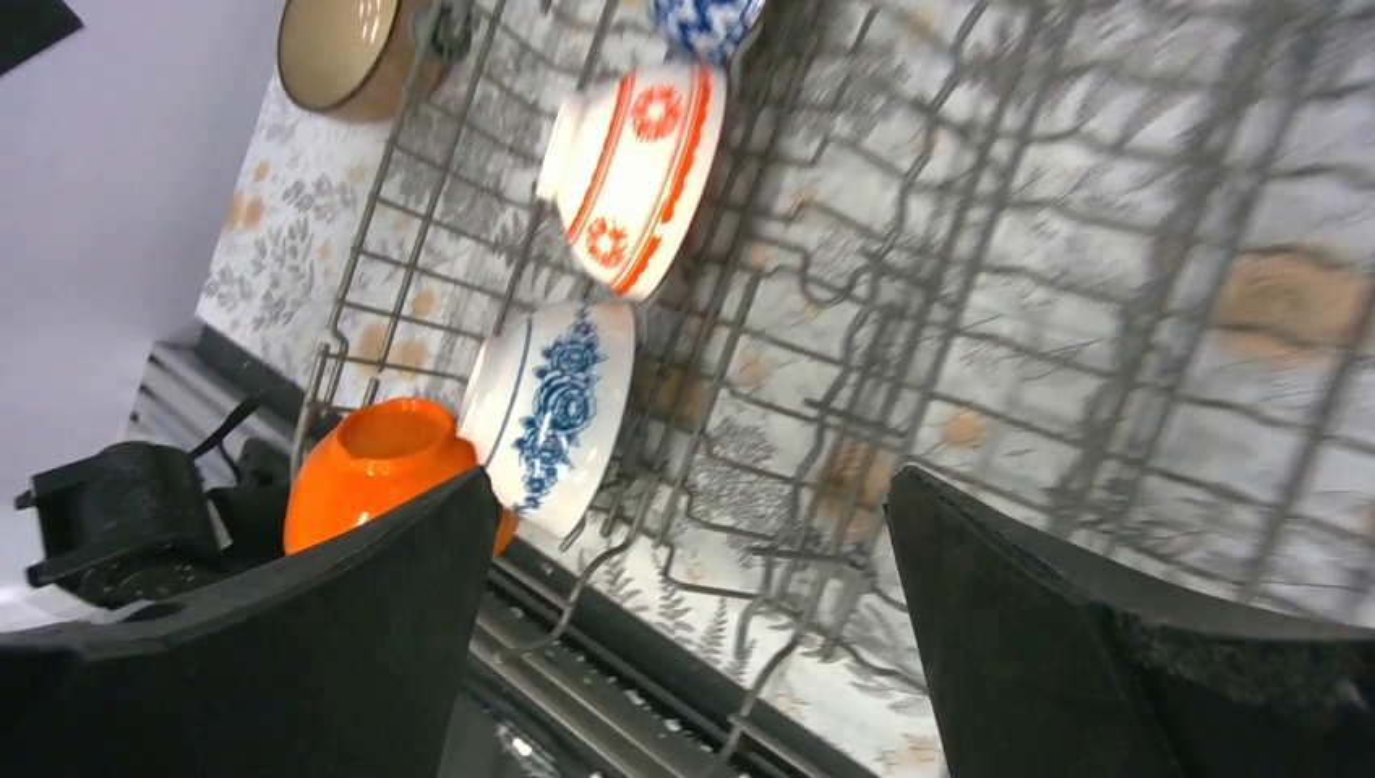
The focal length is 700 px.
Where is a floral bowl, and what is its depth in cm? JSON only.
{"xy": [547, 393], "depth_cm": 28.8}
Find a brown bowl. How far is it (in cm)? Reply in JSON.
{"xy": [346, 39], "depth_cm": 48.2}
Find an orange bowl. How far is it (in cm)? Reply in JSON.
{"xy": [393, 453], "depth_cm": 33.3}
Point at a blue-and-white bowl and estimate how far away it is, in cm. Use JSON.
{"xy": [704, 39], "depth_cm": 30.8}
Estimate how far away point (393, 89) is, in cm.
44.4
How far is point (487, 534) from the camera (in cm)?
14.4
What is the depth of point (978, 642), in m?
0.102
